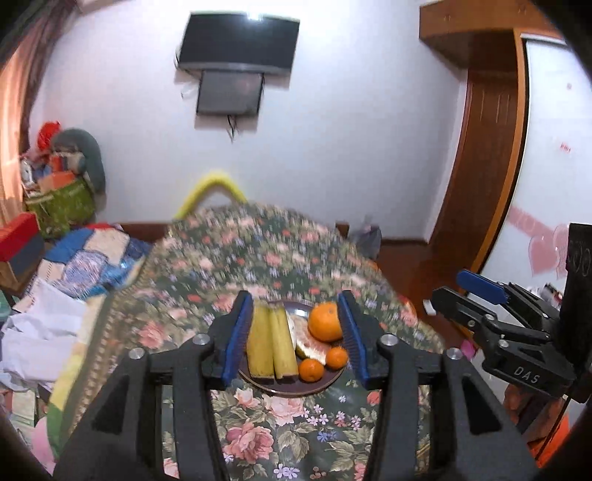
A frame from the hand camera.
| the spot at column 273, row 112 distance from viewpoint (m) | 1.32 |
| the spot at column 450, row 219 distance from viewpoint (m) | 1.88 |
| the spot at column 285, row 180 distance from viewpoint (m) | 1.58 |
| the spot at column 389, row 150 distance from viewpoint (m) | 1.66 |
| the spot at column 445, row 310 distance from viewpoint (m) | 0.13 |
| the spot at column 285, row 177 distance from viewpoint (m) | 1.57 |
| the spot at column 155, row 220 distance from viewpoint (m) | 1.44 |
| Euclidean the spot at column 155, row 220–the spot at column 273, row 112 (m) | 1.13 |
